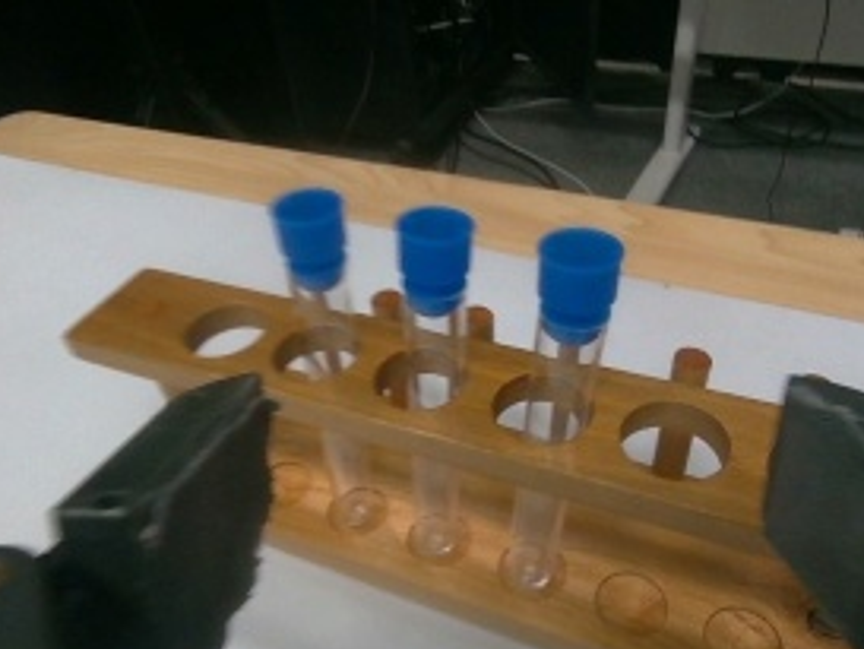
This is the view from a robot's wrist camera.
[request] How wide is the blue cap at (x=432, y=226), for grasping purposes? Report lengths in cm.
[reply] About 1.4 cm
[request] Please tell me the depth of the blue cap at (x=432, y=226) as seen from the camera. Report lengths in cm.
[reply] About 14.2 cm
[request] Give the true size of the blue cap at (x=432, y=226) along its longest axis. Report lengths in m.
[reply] About 0.023 m
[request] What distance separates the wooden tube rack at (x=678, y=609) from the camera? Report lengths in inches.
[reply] About 7.5 in
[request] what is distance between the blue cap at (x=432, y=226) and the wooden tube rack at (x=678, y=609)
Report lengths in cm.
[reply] About 12.7 cm
